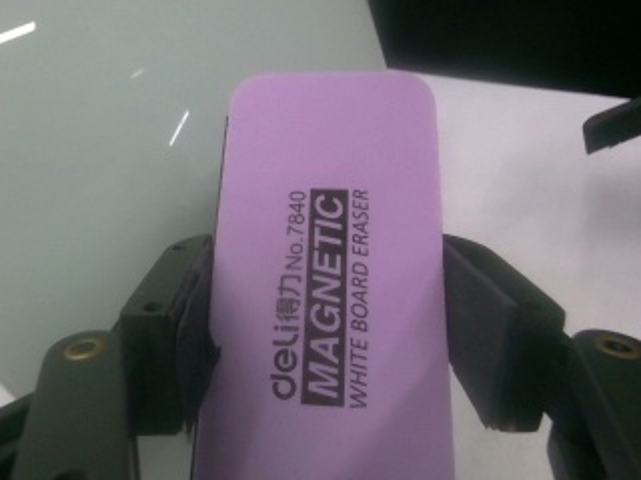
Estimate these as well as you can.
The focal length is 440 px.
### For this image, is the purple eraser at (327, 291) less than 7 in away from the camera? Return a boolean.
true

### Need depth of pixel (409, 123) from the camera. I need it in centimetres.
about 9.2 cm

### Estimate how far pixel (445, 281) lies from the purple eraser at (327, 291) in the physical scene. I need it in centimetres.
about 2.3 cm

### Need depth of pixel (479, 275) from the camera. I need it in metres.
about 0.076 m

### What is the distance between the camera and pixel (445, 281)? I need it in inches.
about 3.3 in

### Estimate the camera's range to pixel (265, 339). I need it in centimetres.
about 7.9 cm

